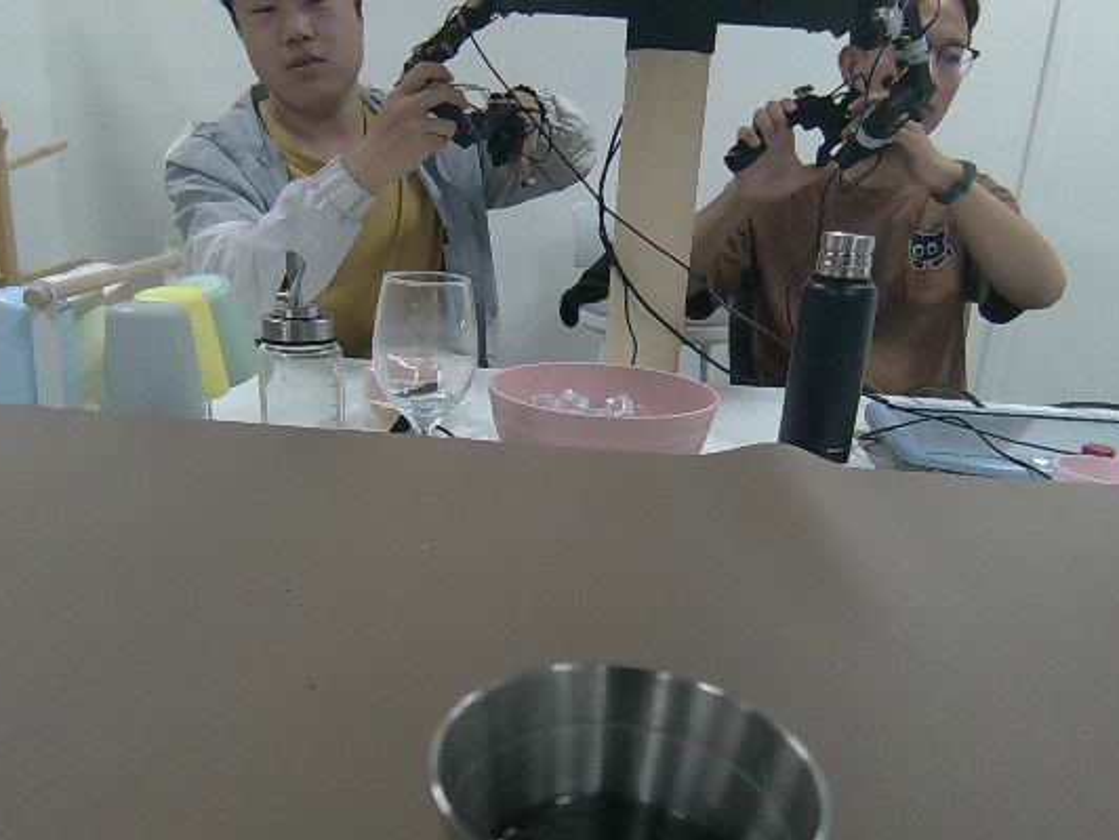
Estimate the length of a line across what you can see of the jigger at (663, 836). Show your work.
True size: about 4.3 cm
Edges: (451, 836), (825, 836)
Size in pixels = 825 - 451 = 374 px
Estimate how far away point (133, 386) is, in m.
0.700
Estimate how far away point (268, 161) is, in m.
1.290
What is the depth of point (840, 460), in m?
0.955
